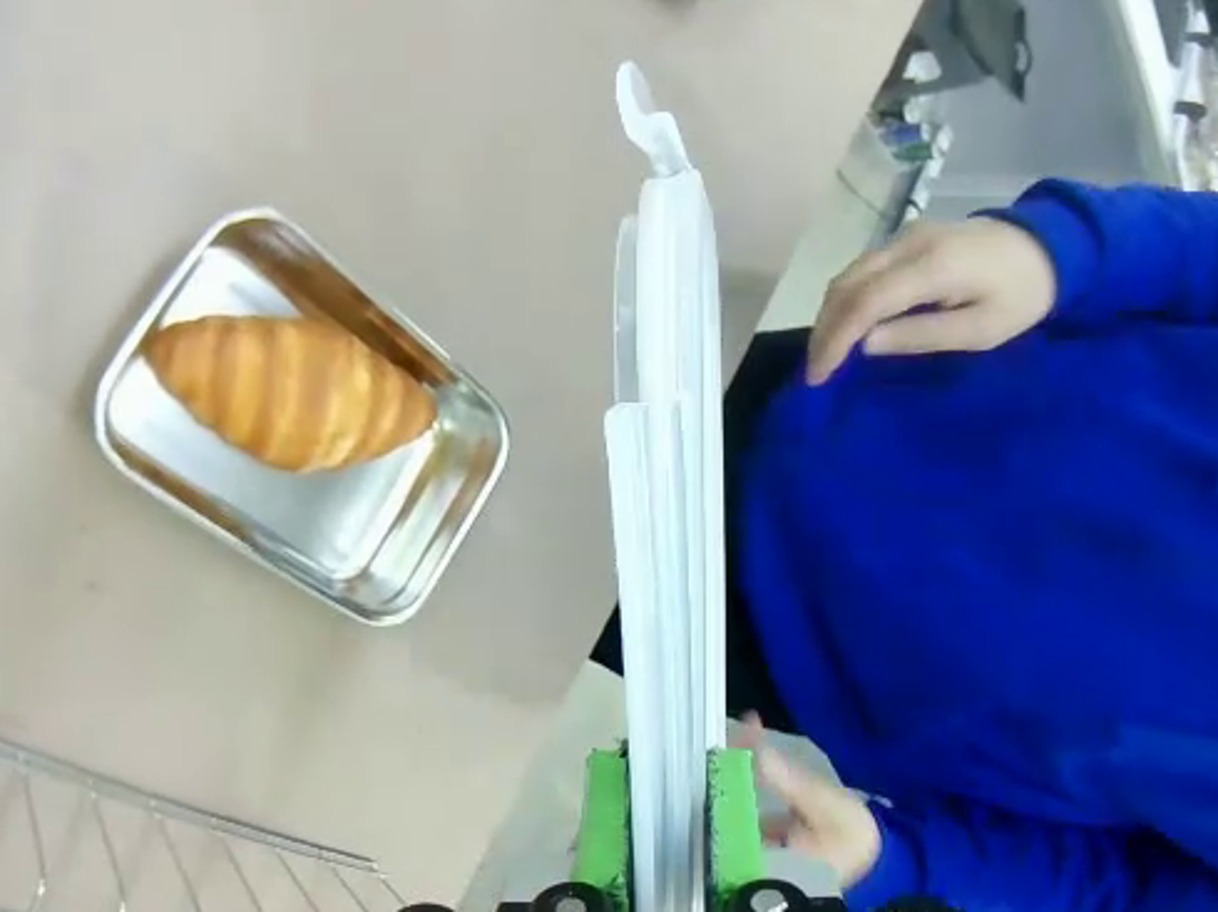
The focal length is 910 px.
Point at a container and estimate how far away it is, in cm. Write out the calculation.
Position in the image: (364, 535)
Opposite edges: (228, 540), (385, 305)
Apparent size = √((385 − 228)² + (540 − 305)²) = 283 px
True size ≈ 12.7 cm
Depth = focal length × true size ÷ apparent size = 910 × 12.7 ÷ 283 = 40.8 cm
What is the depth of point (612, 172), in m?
0.483
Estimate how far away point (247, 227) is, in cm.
35.9
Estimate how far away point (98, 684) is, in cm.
36.8
